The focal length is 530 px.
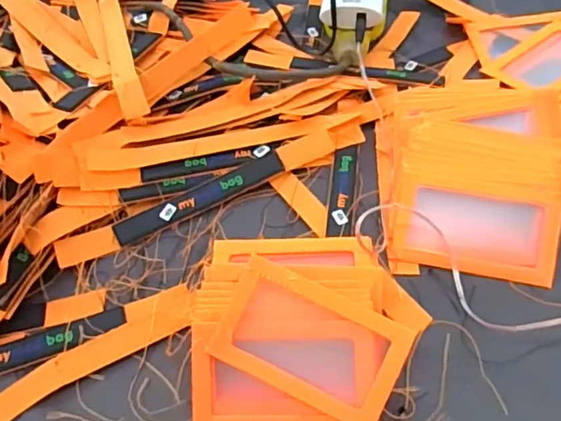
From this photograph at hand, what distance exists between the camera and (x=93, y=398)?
1.060 ft

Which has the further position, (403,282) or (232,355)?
(403,282)

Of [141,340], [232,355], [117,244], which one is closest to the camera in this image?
[232,355]

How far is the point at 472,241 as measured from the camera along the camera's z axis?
35.8 centimetres

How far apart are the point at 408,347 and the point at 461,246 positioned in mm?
96

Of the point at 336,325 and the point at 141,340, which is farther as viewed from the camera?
the point at 141,340

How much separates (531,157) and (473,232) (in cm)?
6.7

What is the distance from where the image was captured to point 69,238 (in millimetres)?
382

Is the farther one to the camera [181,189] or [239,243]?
[181,189]

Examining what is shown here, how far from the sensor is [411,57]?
0.50 metres

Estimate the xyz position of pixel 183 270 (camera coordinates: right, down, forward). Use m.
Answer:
(-0.069, 0.043, 0.374)

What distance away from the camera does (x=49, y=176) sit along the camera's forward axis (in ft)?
1.25

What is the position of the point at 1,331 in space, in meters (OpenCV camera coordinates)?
(-0.186, 0.081, 0.350)

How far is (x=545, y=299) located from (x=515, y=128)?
0.12 metres

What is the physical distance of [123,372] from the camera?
0.33 meters

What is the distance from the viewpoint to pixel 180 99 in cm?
45.9

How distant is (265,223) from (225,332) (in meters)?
0.11

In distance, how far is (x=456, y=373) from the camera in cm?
31.6

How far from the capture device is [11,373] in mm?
332

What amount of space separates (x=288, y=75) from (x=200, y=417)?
0.30 meters

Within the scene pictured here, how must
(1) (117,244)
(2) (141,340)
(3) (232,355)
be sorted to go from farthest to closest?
(1) (117,244)
(2) (141,340)
(3) (232,355)

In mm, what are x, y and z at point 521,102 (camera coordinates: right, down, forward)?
(176, -79, 390)

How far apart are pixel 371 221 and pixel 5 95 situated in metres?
0.29
